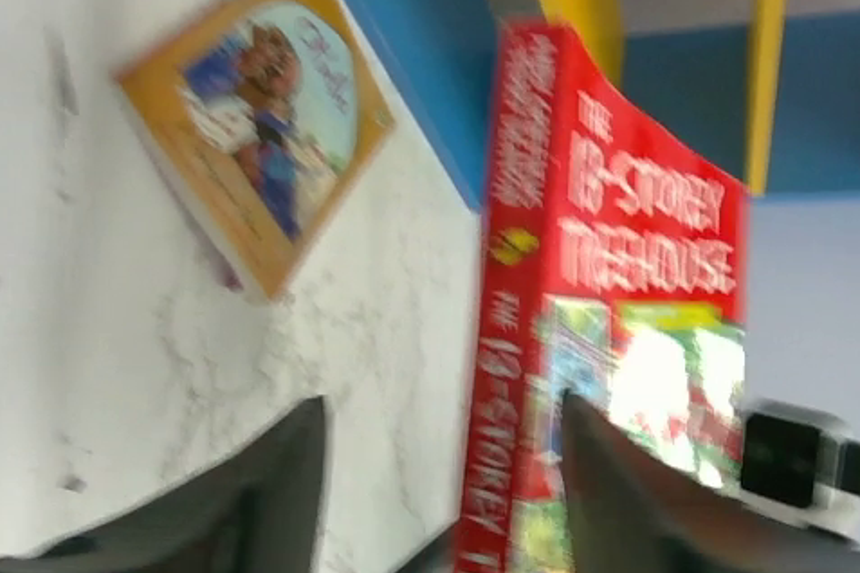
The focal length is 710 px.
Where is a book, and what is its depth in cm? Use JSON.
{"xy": [256, 105], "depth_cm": 37.4}
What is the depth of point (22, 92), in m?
0.26
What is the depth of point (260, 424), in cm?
40.6
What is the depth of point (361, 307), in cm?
51.5
